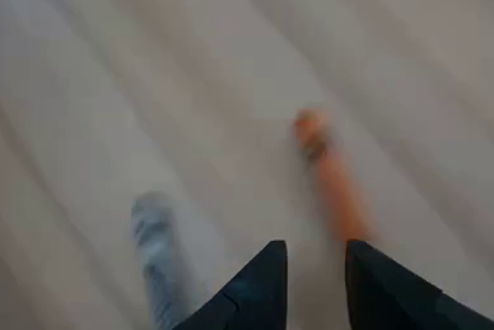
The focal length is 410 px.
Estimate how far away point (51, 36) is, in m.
0.15
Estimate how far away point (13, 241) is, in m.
0.13
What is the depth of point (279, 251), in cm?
9.8
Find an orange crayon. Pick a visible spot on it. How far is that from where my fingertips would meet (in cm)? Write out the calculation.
Where the fingertips would meet: pixel (318, 257), depth ≈ 10.9 cm
Orange crayon: pixel (331, 179), depth ≈ 12.9 cm
Forward = object depth - fingertip depth = 12.9 - 10.9 = 2.0 cm
Right of the fingertips ≈ 0.6 cm
Down from the fingertips ≈ -2.1 cm
Total distance = √(forward² + right² + down²) = √(2.0² + 0.6² + (-2.1)²) = 3.0 cm
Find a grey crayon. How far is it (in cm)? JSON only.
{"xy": [159, 261], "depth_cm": 12.8}
